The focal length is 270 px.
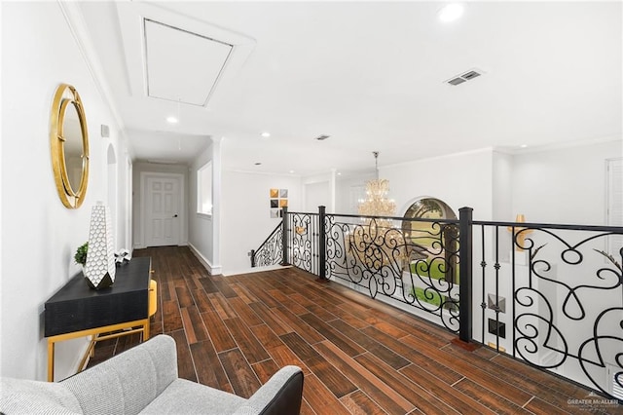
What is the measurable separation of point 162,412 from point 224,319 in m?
1.79

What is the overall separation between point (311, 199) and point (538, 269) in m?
6.94

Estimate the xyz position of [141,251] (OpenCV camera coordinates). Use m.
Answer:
(-4.44, 1.16, 6.94)

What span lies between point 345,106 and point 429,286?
88.6 inches

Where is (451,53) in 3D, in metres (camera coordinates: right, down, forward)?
(1.12, -1.23, 2.12)

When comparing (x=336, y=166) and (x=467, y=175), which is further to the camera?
(x=336, y=166)

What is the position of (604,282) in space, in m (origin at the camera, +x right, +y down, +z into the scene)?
(4.91, 1.26, 4.44)

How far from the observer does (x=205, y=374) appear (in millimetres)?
1860

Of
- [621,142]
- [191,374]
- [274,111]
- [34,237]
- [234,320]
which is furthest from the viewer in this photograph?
[621,142]

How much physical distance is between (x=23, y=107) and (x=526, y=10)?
9.08 feet

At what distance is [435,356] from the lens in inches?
81.0

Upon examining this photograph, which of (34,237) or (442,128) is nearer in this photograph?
(34,237)

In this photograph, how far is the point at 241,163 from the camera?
767 centimetres

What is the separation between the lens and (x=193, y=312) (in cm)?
294

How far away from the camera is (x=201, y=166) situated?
597 centimetres

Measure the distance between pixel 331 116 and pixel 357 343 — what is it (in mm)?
2769

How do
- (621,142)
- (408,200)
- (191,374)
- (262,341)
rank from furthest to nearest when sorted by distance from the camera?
(408,200)
(621,142)
(262,341)
(191,374)

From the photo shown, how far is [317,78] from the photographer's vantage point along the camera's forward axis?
2551 millimetres

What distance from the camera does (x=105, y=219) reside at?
1.67 m

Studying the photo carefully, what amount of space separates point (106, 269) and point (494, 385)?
8.43 feet

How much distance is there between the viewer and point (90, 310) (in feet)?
4.82

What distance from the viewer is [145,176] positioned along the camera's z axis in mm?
7641

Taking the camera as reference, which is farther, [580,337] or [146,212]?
[146,212]
